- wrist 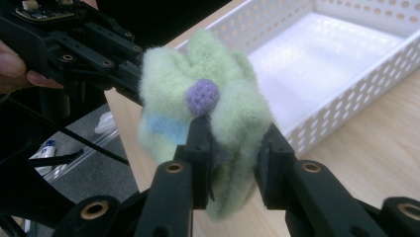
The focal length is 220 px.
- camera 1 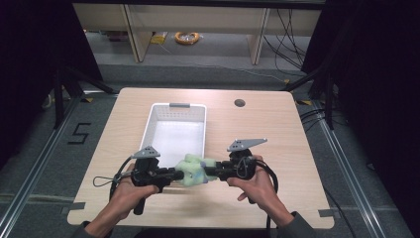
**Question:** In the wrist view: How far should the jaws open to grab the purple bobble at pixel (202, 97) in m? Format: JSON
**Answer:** {"result_m": 0.015}

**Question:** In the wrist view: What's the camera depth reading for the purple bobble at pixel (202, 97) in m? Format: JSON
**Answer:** {"result_m": 0.092}

